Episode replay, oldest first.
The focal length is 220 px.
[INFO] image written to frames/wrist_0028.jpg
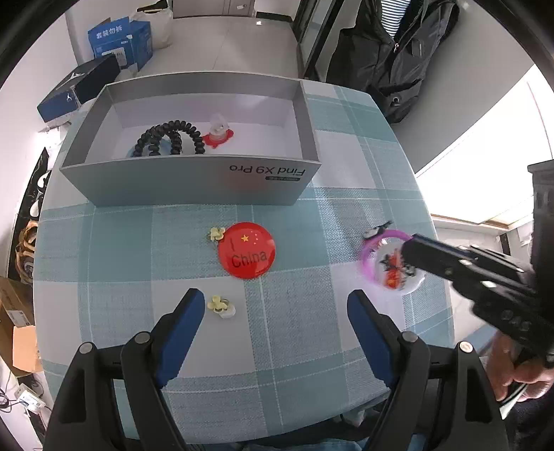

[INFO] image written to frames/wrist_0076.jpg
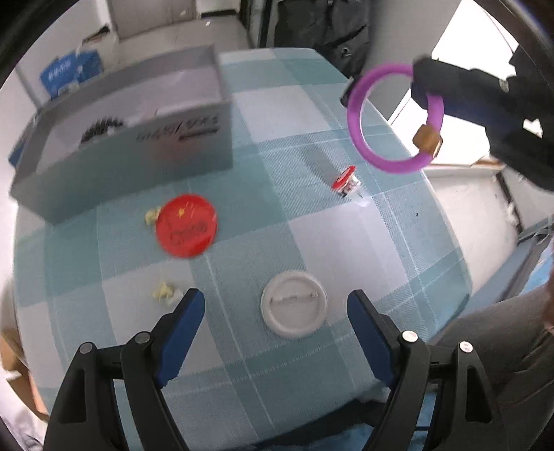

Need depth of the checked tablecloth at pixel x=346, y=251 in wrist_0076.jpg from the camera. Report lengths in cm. Approximately 14.5 centimeters.
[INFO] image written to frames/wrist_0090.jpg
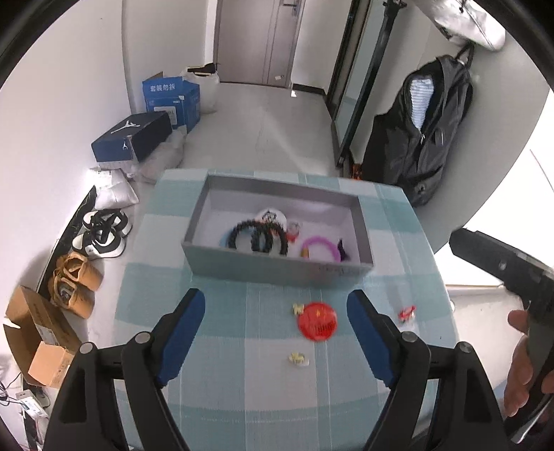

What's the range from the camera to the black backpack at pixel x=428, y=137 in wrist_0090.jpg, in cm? It's roughly 37.4 centimeters from the lens.
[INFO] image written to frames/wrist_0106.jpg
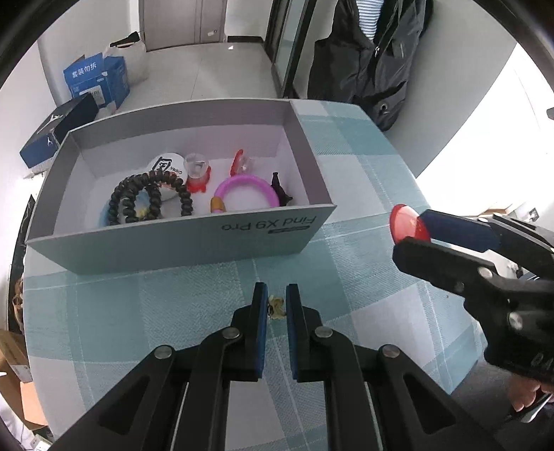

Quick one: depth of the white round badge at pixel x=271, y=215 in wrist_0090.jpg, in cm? Close to 27.0 centimeters.
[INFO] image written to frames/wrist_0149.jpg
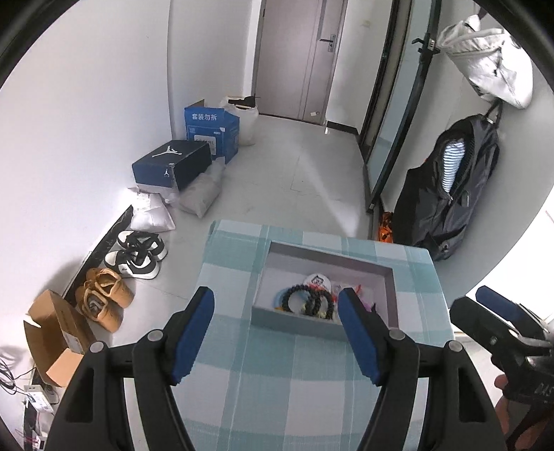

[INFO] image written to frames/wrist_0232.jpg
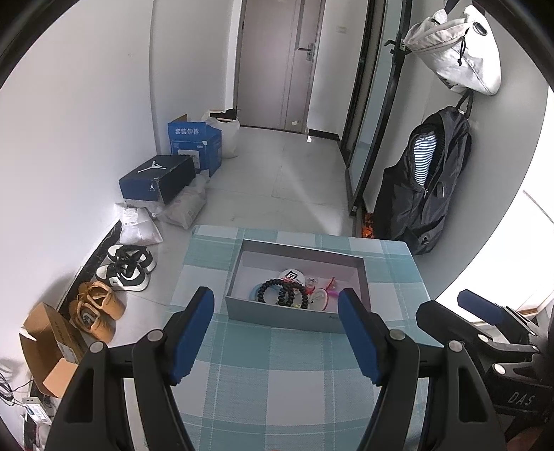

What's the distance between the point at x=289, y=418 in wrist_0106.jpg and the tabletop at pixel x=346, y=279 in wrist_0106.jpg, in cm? That's roughly 10.8 centimeters.
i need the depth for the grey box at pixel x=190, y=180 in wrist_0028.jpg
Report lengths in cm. Roughly 13.2 centimeters from the viewpoint.
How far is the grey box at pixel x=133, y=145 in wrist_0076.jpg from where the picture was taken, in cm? Close to 9.8 centimeters.
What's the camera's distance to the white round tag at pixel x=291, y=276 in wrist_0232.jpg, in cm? 32.4 centimeters or so.
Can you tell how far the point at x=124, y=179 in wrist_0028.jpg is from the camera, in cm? 11.7 centimeters from the camera.
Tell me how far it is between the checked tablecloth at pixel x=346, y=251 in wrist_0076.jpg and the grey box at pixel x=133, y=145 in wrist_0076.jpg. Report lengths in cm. Best guess: 15.1 centimeters.
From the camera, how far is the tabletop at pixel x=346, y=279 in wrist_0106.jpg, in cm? 15.3 centimeters, roughly.
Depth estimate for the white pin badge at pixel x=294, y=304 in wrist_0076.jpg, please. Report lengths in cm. Estimated at 12.8 centimeters.
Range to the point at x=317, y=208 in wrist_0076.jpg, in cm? It's roughly 15.3 centimeters from the lens.
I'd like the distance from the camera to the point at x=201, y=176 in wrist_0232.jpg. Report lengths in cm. 116.2 centimeters, roughly.
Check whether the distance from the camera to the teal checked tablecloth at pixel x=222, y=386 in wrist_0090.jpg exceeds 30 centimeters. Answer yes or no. no
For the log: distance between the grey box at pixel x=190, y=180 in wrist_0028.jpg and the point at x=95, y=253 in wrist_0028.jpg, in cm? It's about 10.5 centimeters.
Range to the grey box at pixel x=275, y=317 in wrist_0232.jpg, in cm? 24.7 centimeters, roughly.
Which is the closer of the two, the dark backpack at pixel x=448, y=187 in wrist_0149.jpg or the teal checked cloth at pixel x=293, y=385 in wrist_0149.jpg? The teal checked cloth is nearer the lens.
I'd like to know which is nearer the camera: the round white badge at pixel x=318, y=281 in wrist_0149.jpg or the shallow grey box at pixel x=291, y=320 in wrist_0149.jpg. The shallow grey box is closer to the camera.
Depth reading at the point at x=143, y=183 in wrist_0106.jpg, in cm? About 12.8 centimeters.
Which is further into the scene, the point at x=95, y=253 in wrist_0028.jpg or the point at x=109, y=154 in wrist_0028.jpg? My answer is the point at x=109, y=154 in wrist_0028.jpg.
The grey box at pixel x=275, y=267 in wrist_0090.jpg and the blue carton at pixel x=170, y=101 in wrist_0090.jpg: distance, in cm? They're about 125.3 centimeters apart.
